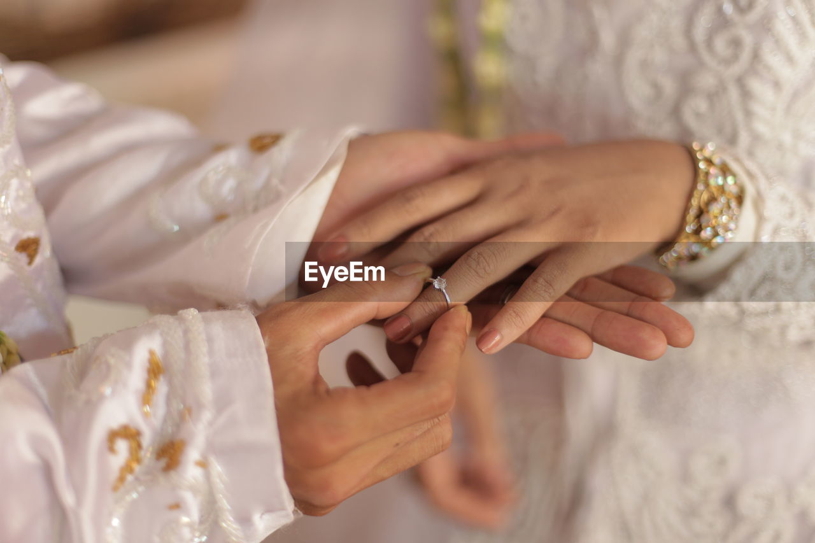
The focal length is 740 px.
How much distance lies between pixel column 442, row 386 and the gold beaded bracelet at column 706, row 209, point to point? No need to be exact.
7 inches.

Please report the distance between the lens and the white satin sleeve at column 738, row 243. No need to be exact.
14 inches.

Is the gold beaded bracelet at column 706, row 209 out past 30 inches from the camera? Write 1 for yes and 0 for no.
0

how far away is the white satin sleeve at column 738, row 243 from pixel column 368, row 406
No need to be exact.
8 inches.

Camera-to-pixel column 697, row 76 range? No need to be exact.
15 inches.

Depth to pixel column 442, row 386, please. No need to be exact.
11 inches.

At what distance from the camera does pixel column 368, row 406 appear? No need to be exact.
11 inches.

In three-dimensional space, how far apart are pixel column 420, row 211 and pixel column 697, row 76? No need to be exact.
7 inches.

